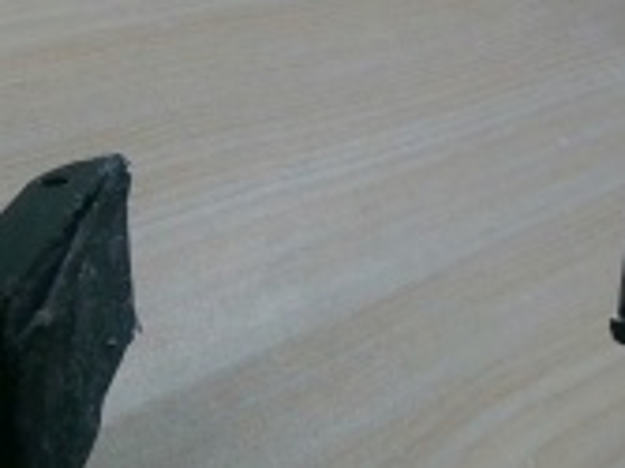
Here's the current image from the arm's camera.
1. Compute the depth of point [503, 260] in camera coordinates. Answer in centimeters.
I'd say 18.6 cm.
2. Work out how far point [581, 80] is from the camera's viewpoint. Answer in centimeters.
Approximately 23.5 cm.
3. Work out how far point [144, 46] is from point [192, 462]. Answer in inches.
Roughly 3.7 in.
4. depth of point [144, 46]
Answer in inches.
It's roughly 7.2 in from the lens.
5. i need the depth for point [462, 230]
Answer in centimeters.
It's roughly 18.7 cm from the lens.
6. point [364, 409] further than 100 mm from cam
Yes.
